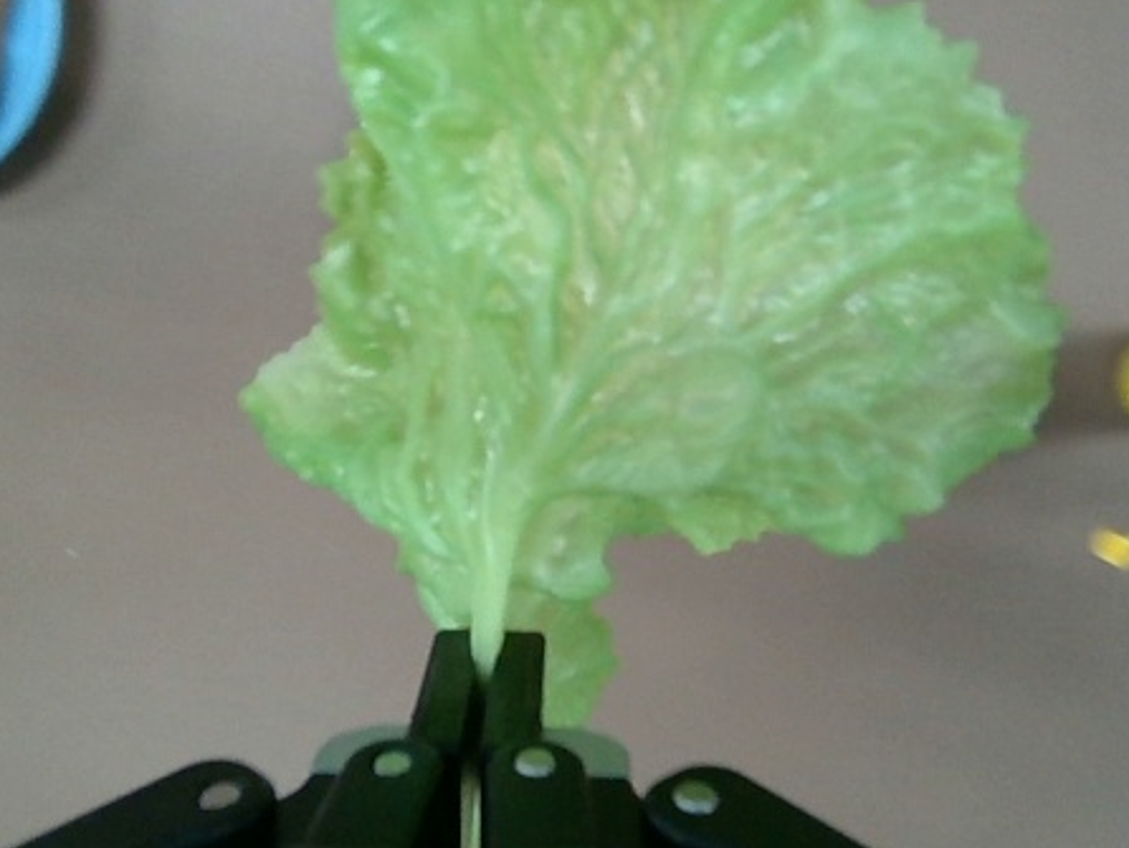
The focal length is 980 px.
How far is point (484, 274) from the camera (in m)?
0.14
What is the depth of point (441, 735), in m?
0.13
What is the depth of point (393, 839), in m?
0.10
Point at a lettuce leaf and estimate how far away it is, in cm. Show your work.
Pixel: (684, 261)
Edges: (361, 507), (875, 8)
Span in the image = sqrt((875 - 361)^2 + (507 - 8)^2) = 716 px
Real span: about 10.5 cm
Depth = focal length * real span / span in the image = 980 * 10.5 / 716 = 14.4 cm
